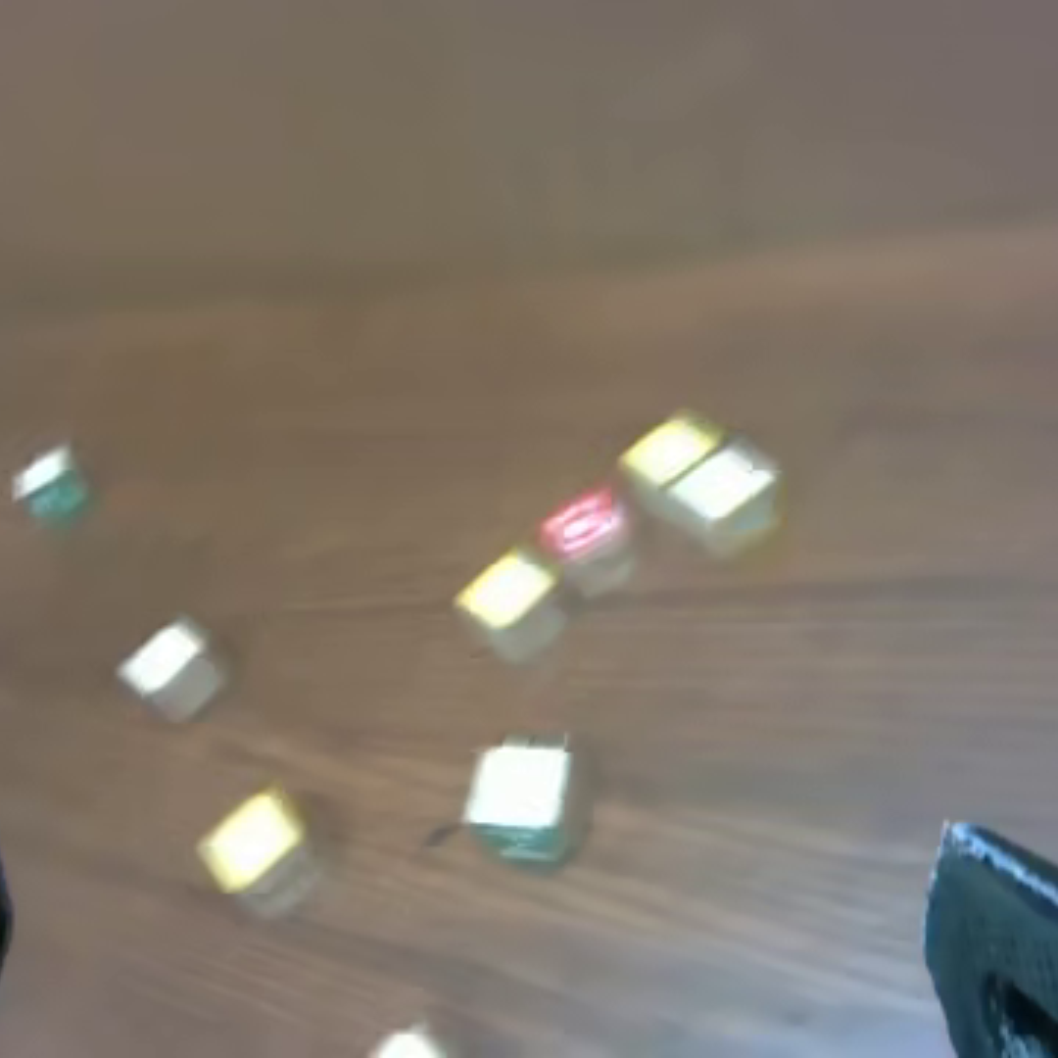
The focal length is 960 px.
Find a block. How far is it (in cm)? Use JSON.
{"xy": [171, 677], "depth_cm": 45.1}
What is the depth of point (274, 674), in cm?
47.0
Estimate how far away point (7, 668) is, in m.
0.545
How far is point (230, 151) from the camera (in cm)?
69.7
